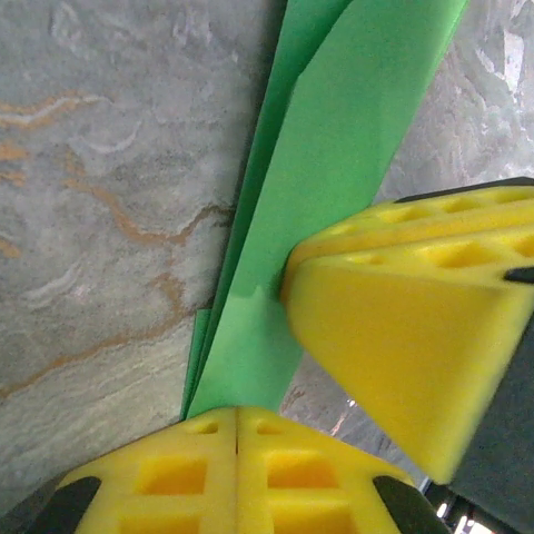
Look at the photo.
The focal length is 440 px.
Is the pointing axis of your fingers within 4 centimetres of the layered paper at column 333, row 145? Reply YES or NO.
NO
How far is the layered paper at column 333, row 145 in front of your fingers, counting only the gripper's forward direction?
about 2.7 centimetres
